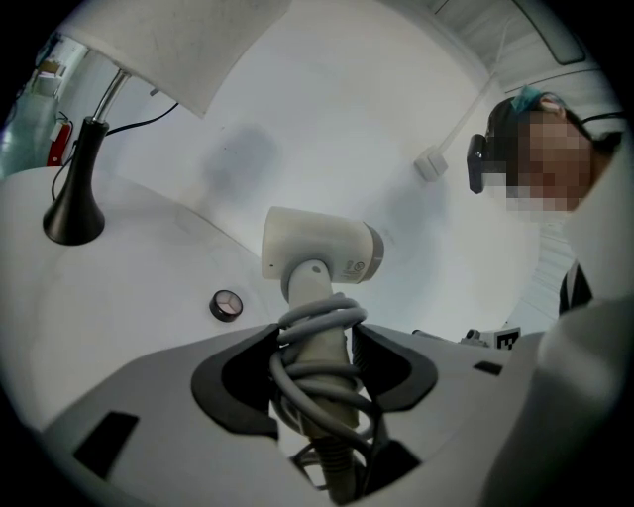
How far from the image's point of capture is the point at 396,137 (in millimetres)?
360

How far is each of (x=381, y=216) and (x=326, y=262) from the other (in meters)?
0.36

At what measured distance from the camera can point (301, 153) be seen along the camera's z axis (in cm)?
35.6

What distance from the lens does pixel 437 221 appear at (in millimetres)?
436

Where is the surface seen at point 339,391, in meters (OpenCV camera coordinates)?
(0.011, 0.072, 0.061)

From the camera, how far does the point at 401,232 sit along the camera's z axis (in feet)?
1.42

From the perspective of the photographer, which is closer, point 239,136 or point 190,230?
point 190,230

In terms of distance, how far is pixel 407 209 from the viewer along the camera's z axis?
41.7 cm

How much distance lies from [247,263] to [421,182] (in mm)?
571

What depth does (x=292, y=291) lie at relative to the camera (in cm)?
10.8

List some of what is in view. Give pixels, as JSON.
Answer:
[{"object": "grey cord", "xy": [323, 320]}]

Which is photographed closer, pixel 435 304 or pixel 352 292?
pixel 352 292

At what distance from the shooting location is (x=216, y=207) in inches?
14.43

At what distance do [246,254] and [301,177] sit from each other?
0.25 meters

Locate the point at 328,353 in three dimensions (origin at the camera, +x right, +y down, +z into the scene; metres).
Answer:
(0.006, 0.059, 0.078)

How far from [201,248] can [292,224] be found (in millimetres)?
272

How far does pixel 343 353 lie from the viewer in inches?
3.14

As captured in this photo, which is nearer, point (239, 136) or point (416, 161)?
point (239, 136)
